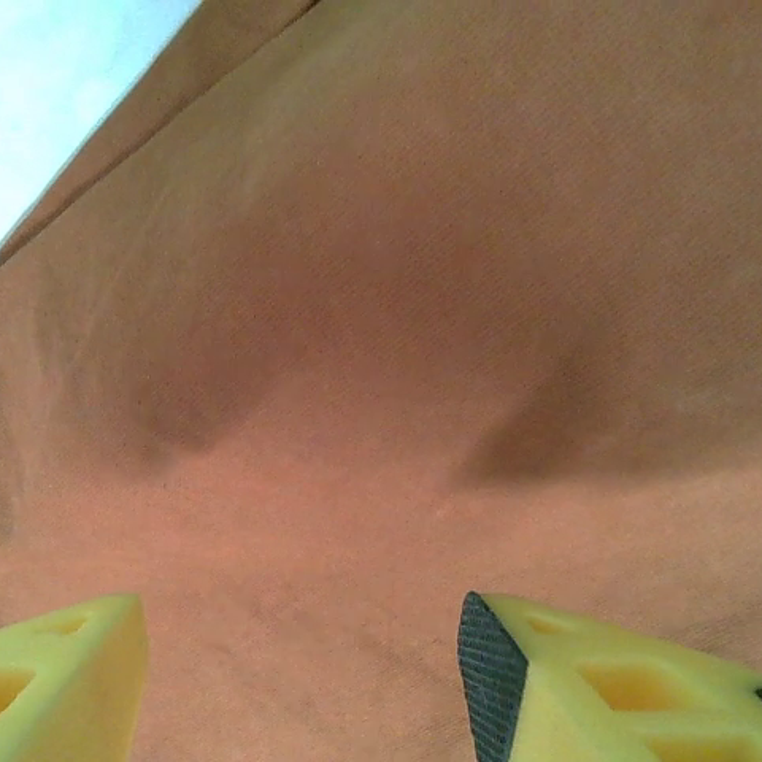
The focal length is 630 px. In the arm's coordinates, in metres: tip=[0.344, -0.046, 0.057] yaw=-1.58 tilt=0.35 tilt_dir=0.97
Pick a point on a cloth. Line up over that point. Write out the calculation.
Cloth: pixel (431, 318)
Where the gripper would land: (368, 492)
Offset right in the image ≈ 0.012 m
Offset up in the image ≈ 0.040 m
Image right, in the arm's axes = (cos(yaw), sin(yaw)) = (cos(-1.58), sin(-1.58)) = (-0.009, -1.000)
Image up, in the arm's axes = (-sin(yaw), cos(yaw)) = (1.000, -0.009)
Move = offset right × image right + offset up × image up = 0.012 × (-0.009, -1.000) + 0.040 × (1.000, -0.009) = (0.040, -0.012) m
Target = tip + move = (0.344, -0.046) + (0.040, -0.012) = (0.384, -0.058) m
Length of the move = √(0.040² + (-0.012)²) = 0.042 m
Lined up before moving (within 0.02 m)? 0.042 ≥ 0.02, so no
